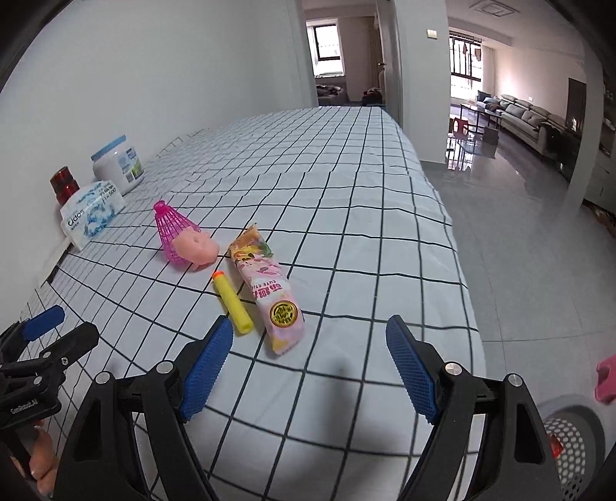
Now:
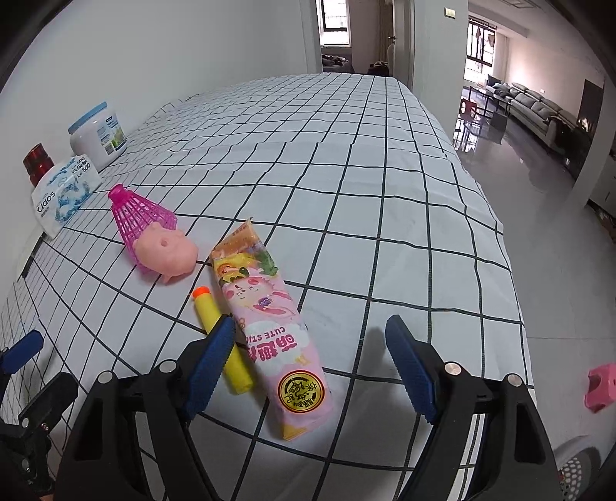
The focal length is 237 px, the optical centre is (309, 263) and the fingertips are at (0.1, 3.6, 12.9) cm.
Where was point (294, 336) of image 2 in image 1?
[281, 284]
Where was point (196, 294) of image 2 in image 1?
[215, 276]
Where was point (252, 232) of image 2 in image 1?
[257, 231]
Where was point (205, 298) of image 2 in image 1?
[221, 278]
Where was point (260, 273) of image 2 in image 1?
[262, 257]
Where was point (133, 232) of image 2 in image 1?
[171, 234]
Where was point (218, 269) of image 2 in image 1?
[234, 255]
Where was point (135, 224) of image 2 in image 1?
[173, 228]
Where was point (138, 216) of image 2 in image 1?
[175, 223]
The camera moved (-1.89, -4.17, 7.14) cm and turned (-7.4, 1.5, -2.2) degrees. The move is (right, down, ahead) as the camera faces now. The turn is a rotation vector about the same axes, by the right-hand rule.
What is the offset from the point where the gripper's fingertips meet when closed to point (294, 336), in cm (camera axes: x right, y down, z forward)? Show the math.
In image 1: (281, 284)
Lens distortion: small
Corrected for the turn = (281, 284) rotated by (7.4, -1.5, 2.2) degrees = (275, 252)
Shift in y = 252 − 336 = -84 px
Pixels from centre = 252 − 263 = -11 px
Depth = (focal length × move down − pixels from centre × move ahead) ÷ shift = (237 × (-4.17) − (-11) × 7.14) ÷ (-84) = (-988.29 − (-78.54)) ÷ (-84) = -909.75 ÷ (-84) = 10.8 cm
Right of the camera = (x − centre x) × depth ÷ focal length = (294 − 309) × 10.8 ÷ 237 = -0.7 cm
Down from the camera = (y − centre y) × depth ÷ focal length = (336 − 263) × 10.8 ÷ 237 = 3.3 cm
Offset = (right, down, depth) − fingertips = (-0.7, 3.3, 10.8) − (0.1, 3.6, 12.9) = (-0.8, -0.3, -2.1) cm
Between the fingers? yes
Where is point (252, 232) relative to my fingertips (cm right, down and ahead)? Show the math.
In image 1: (257, 231)
Lens distortion: small
Corrected for the turn = (257, 231) rotated by (7.4, -1.5, 2.2) degrees = (251, 197)
Shift in y = 197 − 232 = -35 px
Pixels from centre = 197 − 263 = -66 px
Depth = (focal length × move down − pixels from centre × move ahead) ÷ shift = (237 × (-4.17) − (-66) × 7.14) ÷ (-35) = (-988.29 − (-471.24)) ÷ (-35) = -517.05 ÷ (-35) = 14.8 cm
Right of the camera = (x − centre x) × depth ÷ focal length = (252 − 309) × 14.8 ÷ 237 = -3.6 cm
Down from the camera = (y − centre y) × depth ÷ focal length = (232 − 263) × 14.8 ÷ 237 = -1.9 cm
Offset = (right, down, depth) − fingertips = (-3.6, -1.9, 14.8) − (0.1, 3.6, 12.9) = (-3.7, -5.5, 1.9) cm
Between the fingers? no
